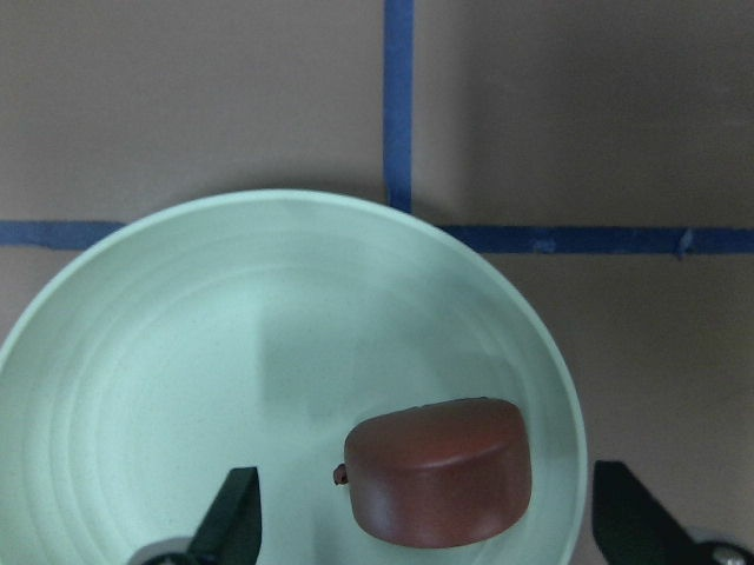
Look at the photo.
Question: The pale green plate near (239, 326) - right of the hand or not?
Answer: No

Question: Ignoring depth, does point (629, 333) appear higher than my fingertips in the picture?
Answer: Yes

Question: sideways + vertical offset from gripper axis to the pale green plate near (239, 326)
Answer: Left by 6.1 cm, then up by 3.9 cm

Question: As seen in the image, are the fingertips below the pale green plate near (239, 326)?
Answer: Yes

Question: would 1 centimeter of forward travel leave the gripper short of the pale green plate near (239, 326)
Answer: Yes

